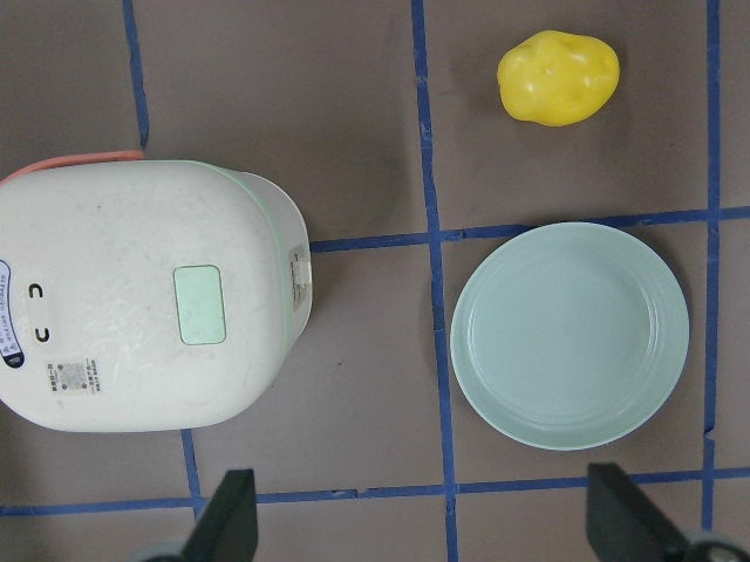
Compare the green plate at (x=571, y=327) and the green button. Which is longer in real life? Answer in JSON.
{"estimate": "green plate"}

If the green button stays put, which way does the green plate at (x=571, y=327) go to reach it, right or left? Answer in JSON.
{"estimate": "left"}

Looking at the green plate at (x=571, y=327), would the green button have to come closer to the camera or go farther from it to end up there? Answer in JSON.
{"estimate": "farther"}

